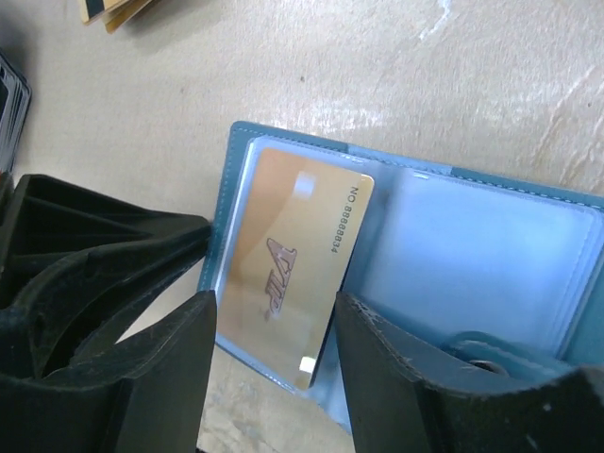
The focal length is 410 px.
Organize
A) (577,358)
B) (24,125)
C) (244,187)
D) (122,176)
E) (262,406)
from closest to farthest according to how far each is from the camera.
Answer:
(577,358) → (244,187) → (262,406) → (122,176) → (24,125)

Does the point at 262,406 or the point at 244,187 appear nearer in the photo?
the point at 244,187

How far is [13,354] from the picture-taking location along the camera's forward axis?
89mm

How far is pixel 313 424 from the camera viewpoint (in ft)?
0.632

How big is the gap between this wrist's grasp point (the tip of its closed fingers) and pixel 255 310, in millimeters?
34

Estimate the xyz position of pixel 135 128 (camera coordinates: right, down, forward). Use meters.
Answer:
(-0.092, -0.054, 0.222)

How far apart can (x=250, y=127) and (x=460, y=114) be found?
8.4 cm

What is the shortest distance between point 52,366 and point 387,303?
0.360 feet

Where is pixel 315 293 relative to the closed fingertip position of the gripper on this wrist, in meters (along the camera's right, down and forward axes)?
(0.016, -0.002, 0.014)

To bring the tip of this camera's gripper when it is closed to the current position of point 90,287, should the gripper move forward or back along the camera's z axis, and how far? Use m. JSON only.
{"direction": "back", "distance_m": 0.022}

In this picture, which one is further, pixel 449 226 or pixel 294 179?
pixel 294 179

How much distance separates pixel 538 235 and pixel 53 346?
0.142 meters

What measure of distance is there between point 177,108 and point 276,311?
0.114m

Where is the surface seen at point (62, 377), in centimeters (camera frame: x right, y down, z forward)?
(-4.0, 2.5, 6.6)

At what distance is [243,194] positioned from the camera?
0.178 metres

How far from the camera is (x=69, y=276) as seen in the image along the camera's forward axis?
0.370 ft

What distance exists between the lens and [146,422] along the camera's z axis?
0.068m

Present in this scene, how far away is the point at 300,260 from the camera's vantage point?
0.164 m

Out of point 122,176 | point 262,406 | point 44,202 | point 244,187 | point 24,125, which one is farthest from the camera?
point 24,125

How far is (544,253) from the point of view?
0.408ft

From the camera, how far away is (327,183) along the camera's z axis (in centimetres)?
15.4

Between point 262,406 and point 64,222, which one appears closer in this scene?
point 64,222

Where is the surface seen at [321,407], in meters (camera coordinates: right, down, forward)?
(0.008, 0.076, 0.171)

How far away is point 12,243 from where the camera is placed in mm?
113

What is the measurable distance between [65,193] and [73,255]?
0.199 ft

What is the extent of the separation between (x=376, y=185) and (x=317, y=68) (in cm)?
5.5

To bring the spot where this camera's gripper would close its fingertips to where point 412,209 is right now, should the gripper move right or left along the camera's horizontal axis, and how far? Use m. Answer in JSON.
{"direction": "right", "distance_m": 0.048}
